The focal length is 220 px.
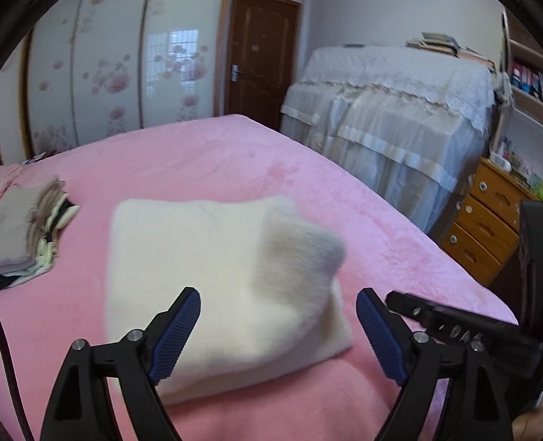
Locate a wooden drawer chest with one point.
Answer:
(490,225)

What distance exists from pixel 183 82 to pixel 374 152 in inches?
65.89

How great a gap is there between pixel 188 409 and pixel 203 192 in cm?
43.3

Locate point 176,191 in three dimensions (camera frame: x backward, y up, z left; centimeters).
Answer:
(-49.2, 6.9, 22.5)

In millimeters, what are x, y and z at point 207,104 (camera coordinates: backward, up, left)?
(-1803, 1080, 594)

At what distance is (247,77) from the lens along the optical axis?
2.30 meters

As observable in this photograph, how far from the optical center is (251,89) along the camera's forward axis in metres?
2.42

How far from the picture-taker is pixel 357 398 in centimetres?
15.9

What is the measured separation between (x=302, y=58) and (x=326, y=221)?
280.0 cm

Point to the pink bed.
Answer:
[212,160]

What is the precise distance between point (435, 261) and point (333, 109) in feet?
3.78

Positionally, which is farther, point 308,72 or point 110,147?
point 308,72

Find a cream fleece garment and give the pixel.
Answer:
(212, 268)

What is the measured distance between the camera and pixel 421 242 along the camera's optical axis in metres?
0.38

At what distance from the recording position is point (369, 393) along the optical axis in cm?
16.3

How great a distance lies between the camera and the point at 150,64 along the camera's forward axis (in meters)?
1.35

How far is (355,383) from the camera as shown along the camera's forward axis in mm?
174

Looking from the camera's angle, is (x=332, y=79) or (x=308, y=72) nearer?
(x=332, y=79)

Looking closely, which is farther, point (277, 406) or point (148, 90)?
point (148, 90)

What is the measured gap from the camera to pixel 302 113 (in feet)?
5.07
